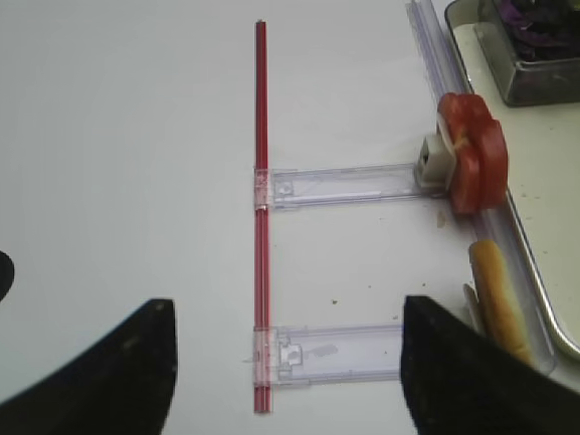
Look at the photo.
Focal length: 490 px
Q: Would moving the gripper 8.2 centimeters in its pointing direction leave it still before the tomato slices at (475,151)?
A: yep
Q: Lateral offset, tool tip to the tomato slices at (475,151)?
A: Measured sideways from the fingers, the position of the tomato slices at (475,151) is 11 centimeters right.
